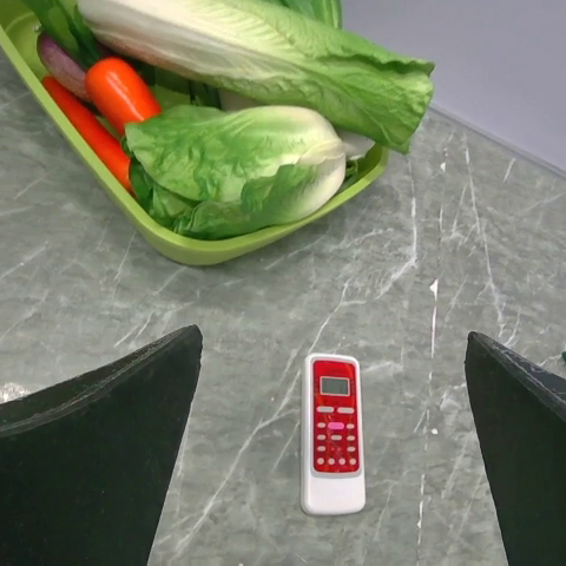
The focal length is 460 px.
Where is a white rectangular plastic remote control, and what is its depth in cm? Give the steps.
Pixel: (333, 489)
Edge pixels: (333, 355), (333, 514)
Size in pixels = 514 − 355 = 159 px
True size ≈ 13.2 cm
Depth = focal length × true size ÷ size in pixels = 460 × 13.2 ÷ 159 = 38.2 cm
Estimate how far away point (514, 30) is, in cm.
58.5
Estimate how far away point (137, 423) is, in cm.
10.6
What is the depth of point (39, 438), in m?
0.07
